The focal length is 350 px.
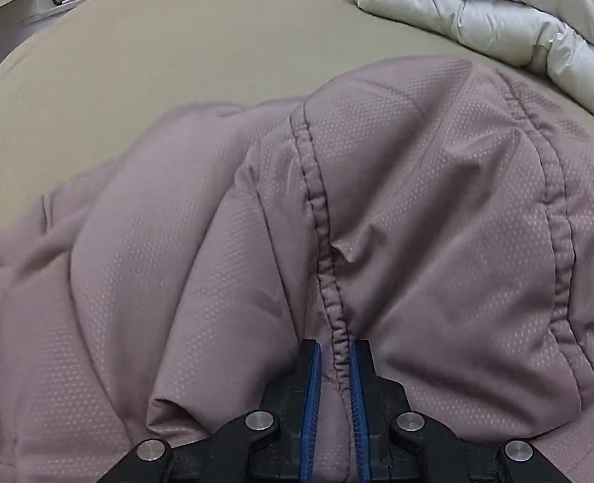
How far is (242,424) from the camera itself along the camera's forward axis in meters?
0.071

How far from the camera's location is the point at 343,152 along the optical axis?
108mm

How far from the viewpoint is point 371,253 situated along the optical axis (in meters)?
0.108

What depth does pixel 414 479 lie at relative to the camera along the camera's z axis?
5.7 cm

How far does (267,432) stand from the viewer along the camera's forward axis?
0.068m

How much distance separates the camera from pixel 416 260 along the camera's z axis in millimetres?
105

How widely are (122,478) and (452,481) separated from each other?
64 millimetres

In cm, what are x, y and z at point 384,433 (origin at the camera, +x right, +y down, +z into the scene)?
(1.8, 4.2, 6.7)

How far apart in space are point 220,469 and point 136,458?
0.064ft

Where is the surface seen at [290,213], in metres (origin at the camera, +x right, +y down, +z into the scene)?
(-0.002, -0.009, 0.110)

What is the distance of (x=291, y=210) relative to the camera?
110 mm

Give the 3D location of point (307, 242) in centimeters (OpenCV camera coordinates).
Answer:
(0.3, 0.0, 11.0)

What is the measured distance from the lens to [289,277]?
0.111 metres

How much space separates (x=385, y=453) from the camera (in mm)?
63
